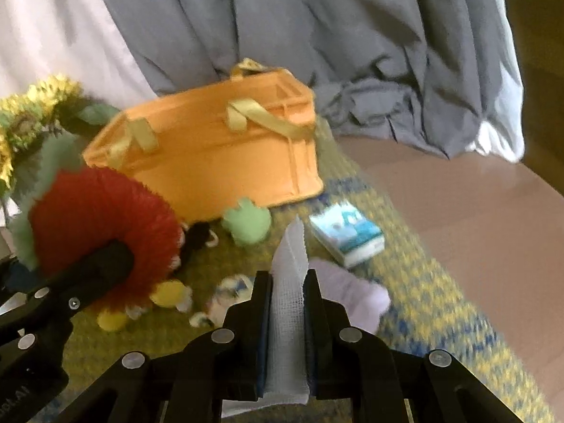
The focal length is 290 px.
Sweeping the green frog plush @ (248,223) away from the tissue pack @ (346,235) means moving it which way in the image, right or left? left
After rotating the image 360 degrees, does the green frog plush @ (248,223) appear to the left of the tissue pack @ (346,235)? yes
